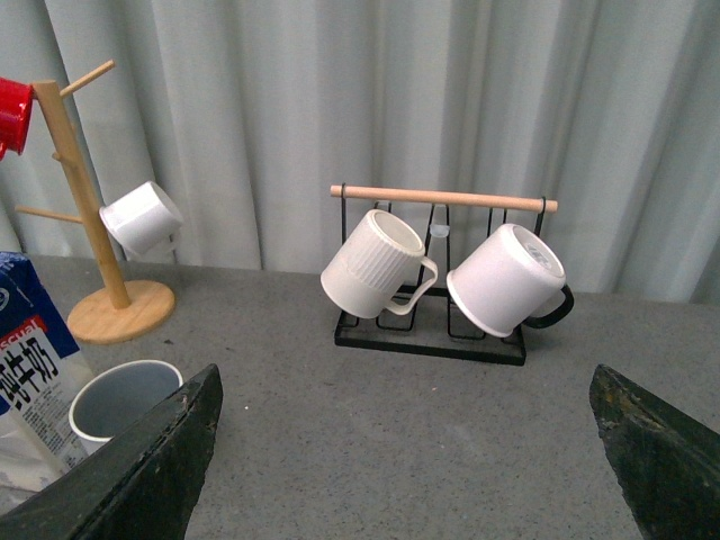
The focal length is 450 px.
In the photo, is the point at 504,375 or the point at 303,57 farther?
the point at 303,57

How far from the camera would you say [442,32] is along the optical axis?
1.658ft

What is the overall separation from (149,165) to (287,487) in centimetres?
49.2

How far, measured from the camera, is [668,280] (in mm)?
631

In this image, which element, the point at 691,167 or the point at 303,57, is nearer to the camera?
the point at 303,57

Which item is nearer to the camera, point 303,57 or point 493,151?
point 303,57

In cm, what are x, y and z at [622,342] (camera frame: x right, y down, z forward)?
(32.4, 8.3, 54.9)

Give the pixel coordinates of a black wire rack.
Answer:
(433,338)

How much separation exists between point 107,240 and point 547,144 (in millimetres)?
561

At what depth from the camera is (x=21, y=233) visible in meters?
0.73

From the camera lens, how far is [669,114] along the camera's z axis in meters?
0.54

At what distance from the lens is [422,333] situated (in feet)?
1.83

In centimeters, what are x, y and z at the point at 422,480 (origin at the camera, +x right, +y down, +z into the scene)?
(5.3, 17.8, 38.7)

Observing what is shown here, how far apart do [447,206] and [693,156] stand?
1.094 feet

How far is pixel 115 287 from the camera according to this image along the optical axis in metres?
0.57

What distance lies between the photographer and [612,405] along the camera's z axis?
0.299 ft

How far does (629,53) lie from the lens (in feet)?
1.69

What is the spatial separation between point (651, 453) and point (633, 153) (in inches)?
22.97
